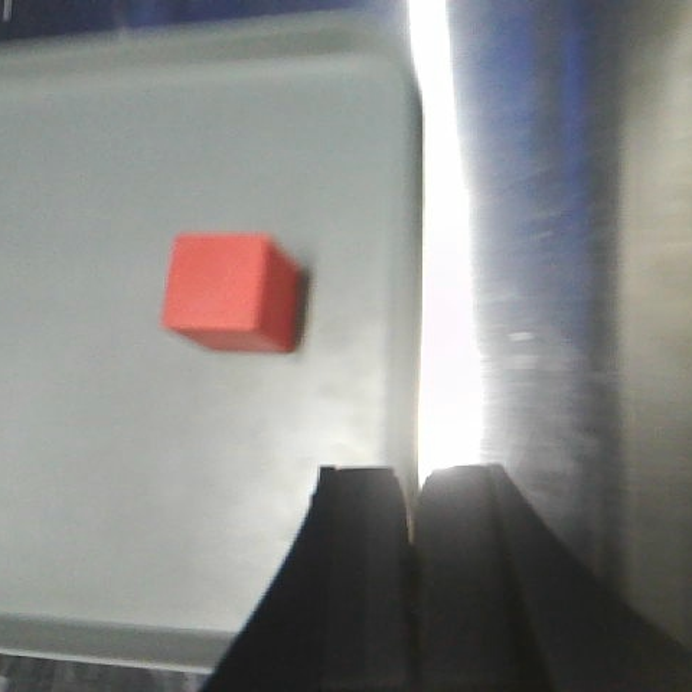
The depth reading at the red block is two hundred fifty-two millimetres.
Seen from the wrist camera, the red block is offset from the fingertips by sixty-two millimetres left.
